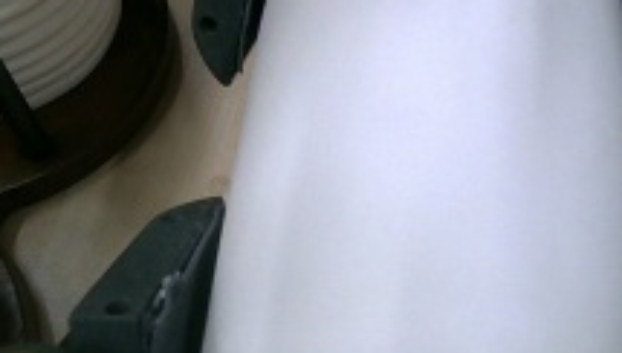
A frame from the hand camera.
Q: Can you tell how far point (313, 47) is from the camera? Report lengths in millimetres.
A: About 74 mm.
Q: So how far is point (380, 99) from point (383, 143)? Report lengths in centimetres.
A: About 0.5 cm.
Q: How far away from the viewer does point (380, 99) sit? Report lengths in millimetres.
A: About 67 mm.
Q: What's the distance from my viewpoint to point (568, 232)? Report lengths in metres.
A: About 0.062 m.
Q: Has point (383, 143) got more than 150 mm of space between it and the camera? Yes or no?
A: No.
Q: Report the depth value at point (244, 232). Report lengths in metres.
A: About 0.070 m.
